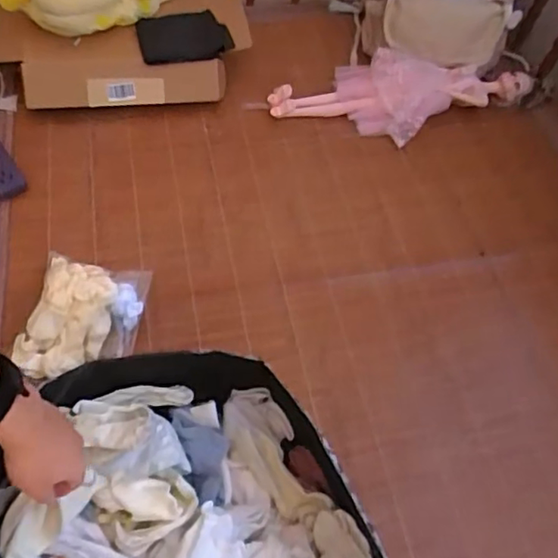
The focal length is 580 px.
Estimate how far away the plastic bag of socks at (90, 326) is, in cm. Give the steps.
Endpoints: (68, 258), (36, 383)
Physical size ≈ 18.5 cm
Size in pixels = √((68 - 36)² + (383 - 258)²) = 129 px
Distance from the camera = focal length × physical size / size in pixels = 580 × 18.5 / 129 = 83.2 cm
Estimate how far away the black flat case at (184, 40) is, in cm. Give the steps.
Endpoints: (138, 43), (230, 32)
Physical size ≈ 17.9 cm
Size in pixels = √((230 - 138)² + (43 - 32)²) = 93 px
Distance from the camera = focal length × physical size / size in pixels = 580 × 17.9 / 93 = 111.6 cm
